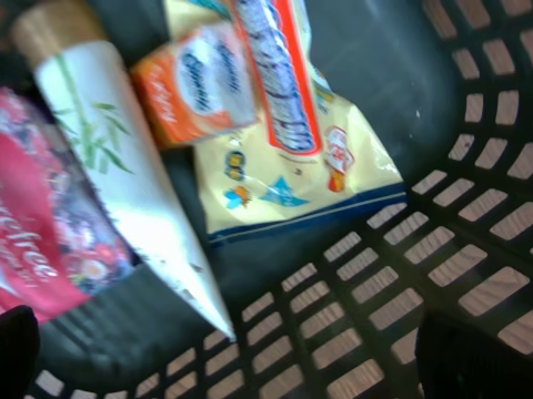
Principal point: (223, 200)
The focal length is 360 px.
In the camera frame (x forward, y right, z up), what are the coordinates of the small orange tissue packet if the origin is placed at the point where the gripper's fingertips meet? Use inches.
(3.8, -0.6, 3.9)
